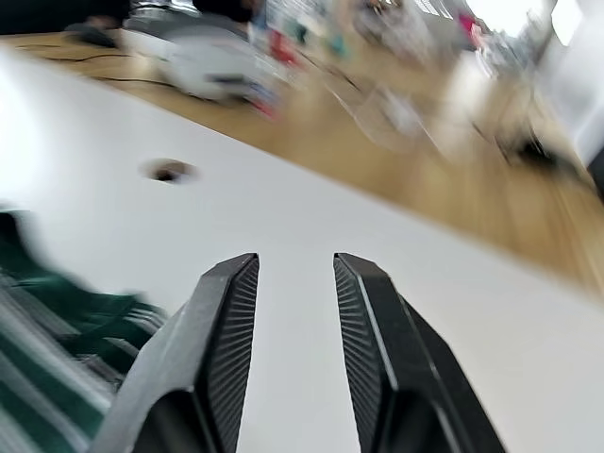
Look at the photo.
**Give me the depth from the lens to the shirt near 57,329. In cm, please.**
~17.3 cm.

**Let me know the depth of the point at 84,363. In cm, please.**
~16.4 cm.

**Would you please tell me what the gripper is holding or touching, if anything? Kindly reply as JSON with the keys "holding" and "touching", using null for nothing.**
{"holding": null, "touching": null}

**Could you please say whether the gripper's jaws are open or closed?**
The gripper's jaws are open.

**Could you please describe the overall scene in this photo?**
A black two-fingered gripper with ridged fingers is above a white tabletop, with dark green and white striped fabric at the lower left. Beyond the table, a wooden surface holds blurry items, including a white object and some cables.

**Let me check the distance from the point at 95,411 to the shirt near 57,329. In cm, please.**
~5.9 cm.

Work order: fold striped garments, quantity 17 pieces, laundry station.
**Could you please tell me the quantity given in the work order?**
17 pieces

